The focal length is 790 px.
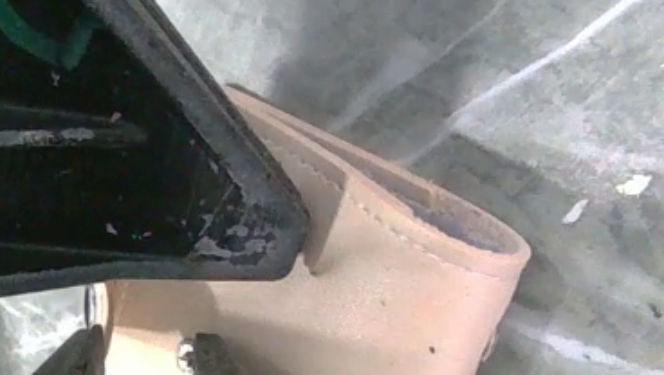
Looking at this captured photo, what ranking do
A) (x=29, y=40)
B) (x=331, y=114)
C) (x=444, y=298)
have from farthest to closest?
(x=331, y=114) > (x=444, y=298) > (x=29, y=40)

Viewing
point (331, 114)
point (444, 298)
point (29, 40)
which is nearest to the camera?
point (29, 40)

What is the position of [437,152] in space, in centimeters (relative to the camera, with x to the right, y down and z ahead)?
(1.6, -0.6, 13.4)

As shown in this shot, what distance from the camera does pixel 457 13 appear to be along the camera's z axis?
0.129 meters

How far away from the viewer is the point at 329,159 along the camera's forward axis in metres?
0.126

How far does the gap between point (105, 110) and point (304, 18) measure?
0.058m

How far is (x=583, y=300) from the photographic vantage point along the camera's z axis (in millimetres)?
122

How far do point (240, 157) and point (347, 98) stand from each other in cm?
3.9

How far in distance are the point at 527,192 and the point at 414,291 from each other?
0.079 feet

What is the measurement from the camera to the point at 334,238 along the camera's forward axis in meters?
0.123

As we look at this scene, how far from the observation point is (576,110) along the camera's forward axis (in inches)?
4.69

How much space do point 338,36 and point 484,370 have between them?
63 millimetres

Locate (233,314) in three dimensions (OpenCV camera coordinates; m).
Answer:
(-0.018, 0.023, 0.139)

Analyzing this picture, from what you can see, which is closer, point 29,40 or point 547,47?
point 29,40

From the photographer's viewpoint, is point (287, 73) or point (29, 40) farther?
point (287, 73)

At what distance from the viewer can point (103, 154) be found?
104mm

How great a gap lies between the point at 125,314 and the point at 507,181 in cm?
8.4

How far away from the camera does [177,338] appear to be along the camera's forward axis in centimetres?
15.3

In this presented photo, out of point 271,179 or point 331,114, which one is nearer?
point 271,179

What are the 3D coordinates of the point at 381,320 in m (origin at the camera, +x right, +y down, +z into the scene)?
(0.007, 0.020, 0.120)

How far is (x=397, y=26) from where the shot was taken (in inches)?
5.35

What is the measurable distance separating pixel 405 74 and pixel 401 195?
0.020 meters

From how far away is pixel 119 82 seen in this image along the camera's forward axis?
9.9 centimetres
